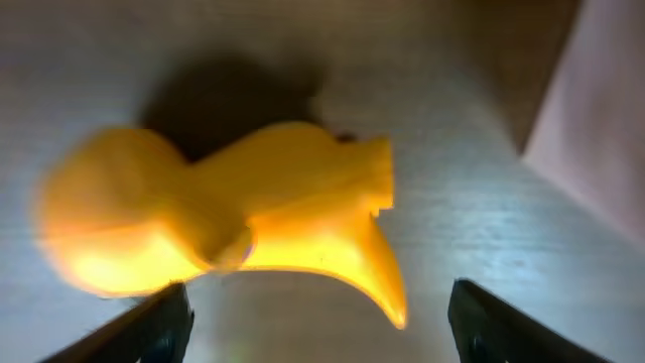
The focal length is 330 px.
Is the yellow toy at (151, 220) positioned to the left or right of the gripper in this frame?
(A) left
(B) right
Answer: A
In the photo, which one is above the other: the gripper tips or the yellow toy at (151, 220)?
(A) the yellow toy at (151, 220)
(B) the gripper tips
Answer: A
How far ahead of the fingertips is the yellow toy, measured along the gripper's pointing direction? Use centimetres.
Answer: 2.4 cm
